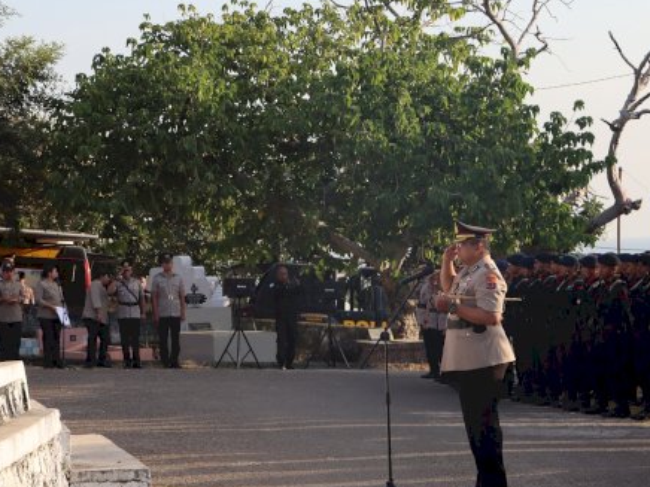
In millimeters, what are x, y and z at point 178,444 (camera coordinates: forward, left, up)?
(17240, 1383, -1895)

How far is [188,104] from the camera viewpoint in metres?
37.4

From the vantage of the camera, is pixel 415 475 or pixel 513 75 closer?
pixel 415 475

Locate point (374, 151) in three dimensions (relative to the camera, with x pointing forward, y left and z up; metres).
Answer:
(36.44, -0.99, 1.84)

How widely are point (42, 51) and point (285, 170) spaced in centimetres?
694

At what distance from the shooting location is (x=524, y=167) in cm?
3729

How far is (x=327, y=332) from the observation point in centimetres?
3478

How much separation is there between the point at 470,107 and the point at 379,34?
621 centimetres

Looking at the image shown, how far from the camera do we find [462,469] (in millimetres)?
14681

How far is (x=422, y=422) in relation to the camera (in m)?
19.3

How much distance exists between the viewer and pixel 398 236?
126 ft

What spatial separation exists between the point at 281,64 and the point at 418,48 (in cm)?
308

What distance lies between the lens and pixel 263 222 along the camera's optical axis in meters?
39.2

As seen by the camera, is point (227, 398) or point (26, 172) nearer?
point (227, 398)

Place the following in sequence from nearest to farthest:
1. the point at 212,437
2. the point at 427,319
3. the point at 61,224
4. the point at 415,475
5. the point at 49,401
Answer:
the point at 415,475 → the point at 212,437 → the point at 49,401 → the point at 427,319 → the point at 61,224

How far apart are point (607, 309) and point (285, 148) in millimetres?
18429

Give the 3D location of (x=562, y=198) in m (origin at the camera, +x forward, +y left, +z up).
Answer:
(44.15, -5.74, 1.08)

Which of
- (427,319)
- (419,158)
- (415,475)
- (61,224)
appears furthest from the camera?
(61,224)

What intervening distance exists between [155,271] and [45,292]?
271cm

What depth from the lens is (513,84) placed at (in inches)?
1506

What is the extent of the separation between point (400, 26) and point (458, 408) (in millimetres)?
22018

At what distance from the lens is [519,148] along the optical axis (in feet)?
123
